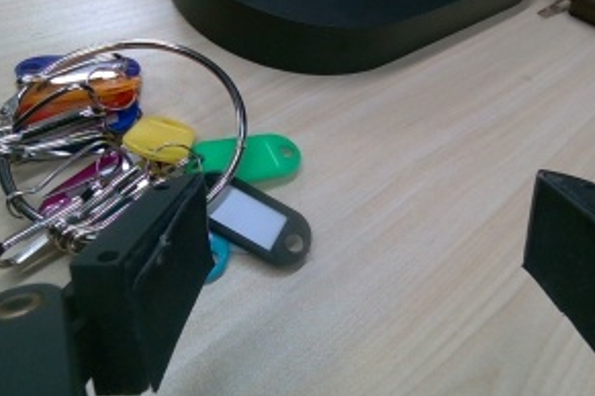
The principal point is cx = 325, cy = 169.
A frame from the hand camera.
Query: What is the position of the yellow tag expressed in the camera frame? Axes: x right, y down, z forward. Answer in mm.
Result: (-62, -12, 167)
